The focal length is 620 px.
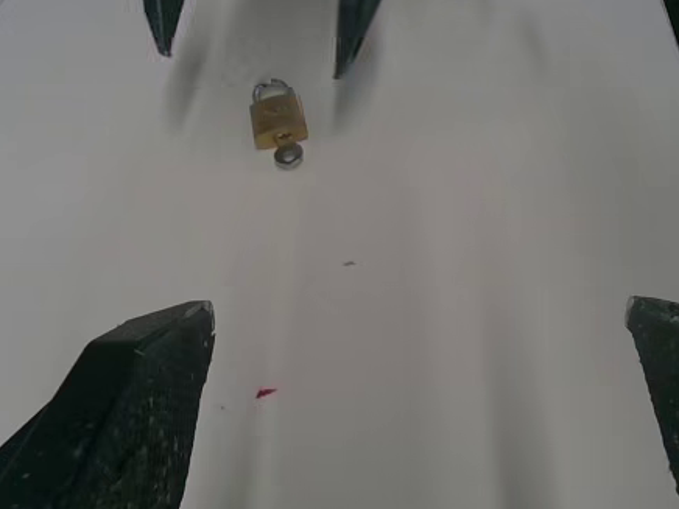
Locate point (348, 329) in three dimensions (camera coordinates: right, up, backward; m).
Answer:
(0.003, -0.026, -0.211)

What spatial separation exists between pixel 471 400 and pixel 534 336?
0.031 m

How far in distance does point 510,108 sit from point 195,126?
14.1cm

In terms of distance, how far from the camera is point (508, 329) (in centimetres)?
20.3

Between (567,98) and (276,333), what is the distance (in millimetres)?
161

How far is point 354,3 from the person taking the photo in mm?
235

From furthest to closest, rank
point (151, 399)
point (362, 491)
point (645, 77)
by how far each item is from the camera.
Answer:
point (645, 77)
point (362, 491)
point (151, 399)

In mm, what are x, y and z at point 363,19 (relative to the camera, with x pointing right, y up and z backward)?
(10, 91, -238)

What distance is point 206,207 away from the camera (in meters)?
0.253

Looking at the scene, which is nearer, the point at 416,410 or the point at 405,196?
the point at 416,410

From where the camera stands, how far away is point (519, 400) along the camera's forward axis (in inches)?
7.40

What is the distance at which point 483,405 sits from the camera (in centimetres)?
18.9

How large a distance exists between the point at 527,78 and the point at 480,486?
18.2 cm

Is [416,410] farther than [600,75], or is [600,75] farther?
[600,75]

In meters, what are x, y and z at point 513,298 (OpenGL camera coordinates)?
(0.060, -0.015, -0.209)

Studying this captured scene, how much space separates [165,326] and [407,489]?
11.7 centimetres

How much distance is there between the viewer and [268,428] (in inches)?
7.64

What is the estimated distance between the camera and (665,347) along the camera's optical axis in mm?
88

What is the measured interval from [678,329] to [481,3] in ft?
0.871

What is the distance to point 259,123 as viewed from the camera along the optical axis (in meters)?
0.268

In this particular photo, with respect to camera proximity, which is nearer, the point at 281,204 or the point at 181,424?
the point at 181,424

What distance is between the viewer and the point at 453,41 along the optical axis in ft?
0.966

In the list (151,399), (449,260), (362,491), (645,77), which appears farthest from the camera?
(645,77)
